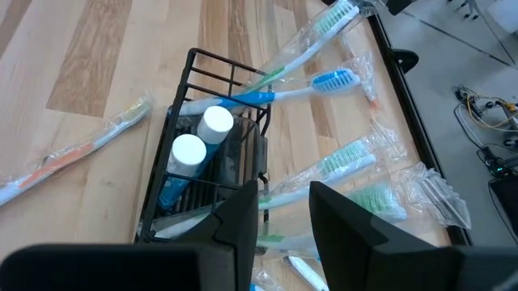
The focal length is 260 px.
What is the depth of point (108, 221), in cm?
22.0
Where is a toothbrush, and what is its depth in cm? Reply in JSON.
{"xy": [335, 81], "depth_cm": 17.6}
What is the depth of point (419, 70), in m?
2.830
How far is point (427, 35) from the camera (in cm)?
339.2
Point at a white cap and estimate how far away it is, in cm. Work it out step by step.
Pixel: (216, 122)
Edge pixels: (202, 119), (228, 132)
Size in the image = √((228 − 202)² + (132 − 119)²) = 29 px
True size ≈ 2.0 cm
Distance = focal length × true size / size in the image = 260 × 2.0 / 29 = 17.9 cm
